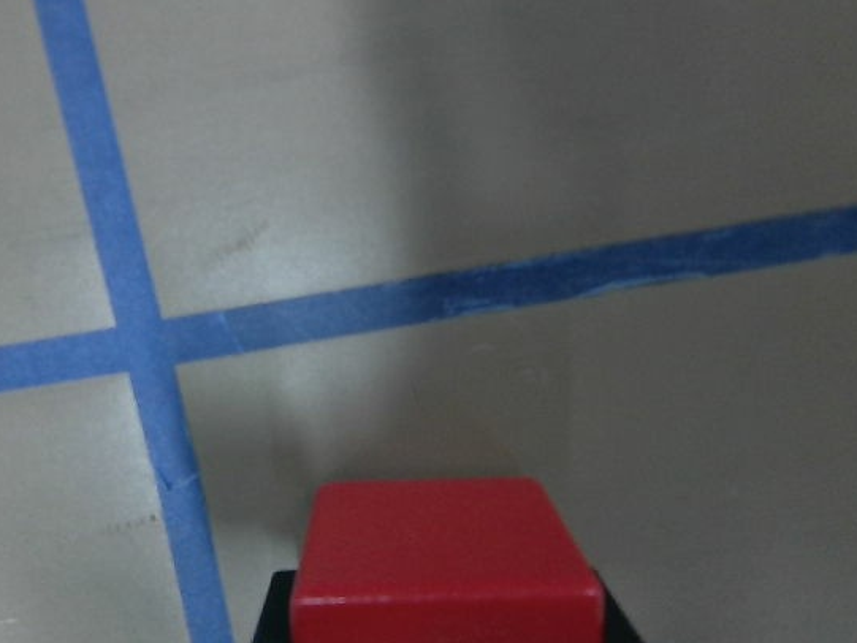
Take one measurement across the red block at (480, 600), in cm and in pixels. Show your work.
True size ≈ 5.0 cm
Opposite edges: (292, 600), (602, 600)
Apparent size = 602 - 292 = 310 px
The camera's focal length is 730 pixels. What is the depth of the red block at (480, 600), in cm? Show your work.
Depth = focal length * true size / apparent size = 730 * 5.0 / 310 = 11.8 cm
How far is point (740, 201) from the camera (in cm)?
15.2
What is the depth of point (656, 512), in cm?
16.5
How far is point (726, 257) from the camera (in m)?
0.154
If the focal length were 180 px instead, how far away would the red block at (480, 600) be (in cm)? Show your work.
Depth = focal length * true size / apparent size = 180 * 5.0 / 310 = 2.9 cm
